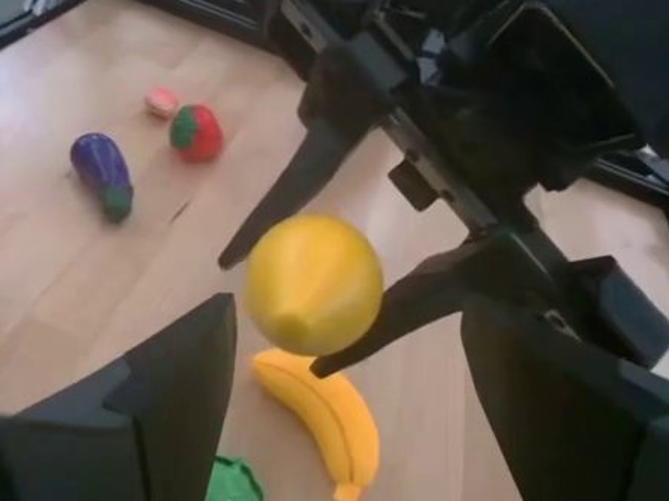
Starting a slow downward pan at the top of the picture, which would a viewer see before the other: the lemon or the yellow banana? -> the lemon
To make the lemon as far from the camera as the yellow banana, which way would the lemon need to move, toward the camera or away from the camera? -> away from the camera
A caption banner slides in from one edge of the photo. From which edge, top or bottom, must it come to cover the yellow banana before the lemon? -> bottom
